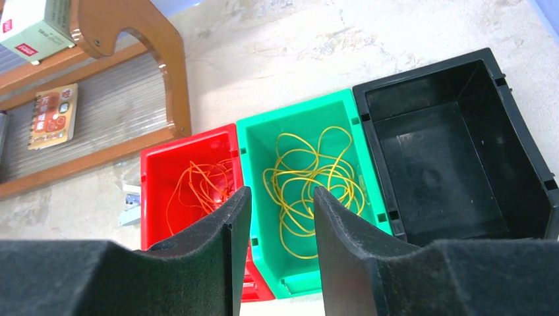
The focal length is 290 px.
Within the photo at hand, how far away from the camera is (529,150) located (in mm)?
217

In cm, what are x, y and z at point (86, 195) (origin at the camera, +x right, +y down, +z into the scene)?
(-30.5, 5.1, 43.5)

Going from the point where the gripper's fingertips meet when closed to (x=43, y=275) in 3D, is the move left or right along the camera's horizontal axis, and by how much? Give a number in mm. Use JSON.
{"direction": "left", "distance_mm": 25}

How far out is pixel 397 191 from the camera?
30.6cm

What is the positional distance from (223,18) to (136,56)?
0.522ft

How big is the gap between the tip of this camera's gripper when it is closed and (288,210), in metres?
0.18

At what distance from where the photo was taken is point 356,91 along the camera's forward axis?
267 millimetres

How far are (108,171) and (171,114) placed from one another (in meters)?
0.15

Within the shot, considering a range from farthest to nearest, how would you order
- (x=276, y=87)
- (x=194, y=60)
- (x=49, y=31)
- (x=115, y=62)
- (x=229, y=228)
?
1. (x=115, y=62)
2. (x=194, y=60)
3. (x=276, y=87)
4. (x=49, y=31)
5. (x=229, y=228)

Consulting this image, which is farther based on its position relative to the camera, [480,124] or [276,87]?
[276,87]

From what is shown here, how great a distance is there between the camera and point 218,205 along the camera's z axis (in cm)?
33.5

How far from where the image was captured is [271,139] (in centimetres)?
31.6

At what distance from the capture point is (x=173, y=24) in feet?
1.57

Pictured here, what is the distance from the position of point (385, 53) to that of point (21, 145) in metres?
0.62

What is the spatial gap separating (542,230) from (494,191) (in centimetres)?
6.3

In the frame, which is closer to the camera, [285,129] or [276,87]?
[285,129]

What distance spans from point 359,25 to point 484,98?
191 millimetres

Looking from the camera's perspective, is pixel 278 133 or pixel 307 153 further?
pixel 307 153

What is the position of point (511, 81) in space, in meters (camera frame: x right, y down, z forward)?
(0.246, -0.088, 0.306)

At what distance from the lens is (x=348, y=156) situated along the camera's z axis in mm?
330

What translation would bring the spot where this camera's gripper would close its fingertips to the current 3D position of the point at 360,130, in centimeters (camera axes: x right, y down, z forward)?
(7.0, -4.4, 10.8)

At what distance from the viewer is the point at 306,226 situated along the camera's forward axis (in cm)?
31.5

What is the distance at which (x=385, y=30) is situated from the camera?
1.195 feet

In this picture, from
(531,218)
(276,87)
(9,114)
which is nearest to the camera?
(531,218)

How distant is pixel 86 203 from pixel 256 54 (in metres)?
0.34

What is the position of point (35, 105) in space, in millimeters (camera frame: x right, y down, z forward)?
(-423, -98, 479)

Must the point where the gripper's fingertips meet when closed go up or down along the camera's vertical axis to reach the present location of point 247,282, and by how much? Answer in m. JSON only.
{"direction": "down", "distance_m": 0.106}
